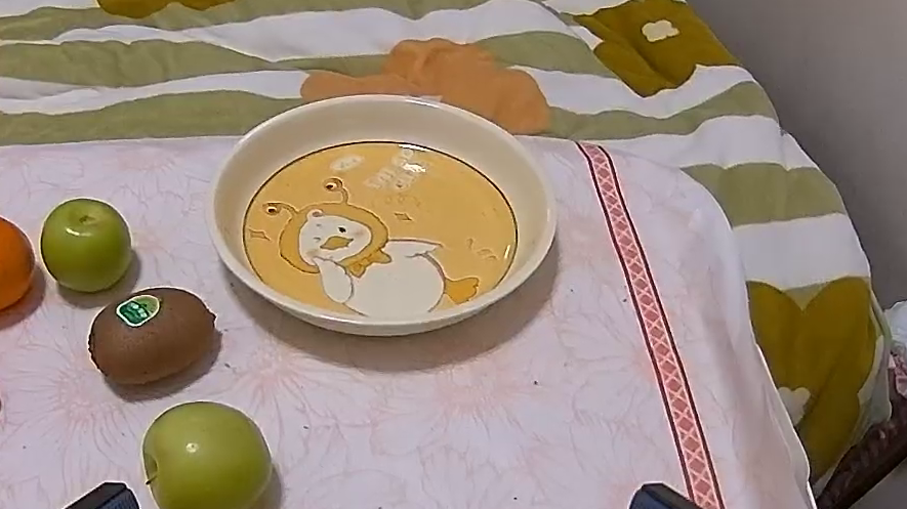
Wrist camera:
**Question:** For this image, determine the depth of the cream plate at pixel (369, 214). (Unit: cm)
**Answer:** About 46.2 cm

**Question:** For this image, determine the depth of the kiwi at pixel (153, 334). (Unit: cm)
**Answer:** About 36.3 cm

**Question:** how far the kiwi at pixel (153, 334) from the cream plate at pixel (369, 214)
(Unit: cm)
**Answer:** About 16.0 cm

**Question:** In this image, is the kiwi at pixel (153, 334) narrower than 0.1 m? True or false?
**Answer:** True

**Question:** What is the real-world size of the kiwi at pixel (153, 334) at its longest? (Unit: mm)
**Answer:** About 64 mm

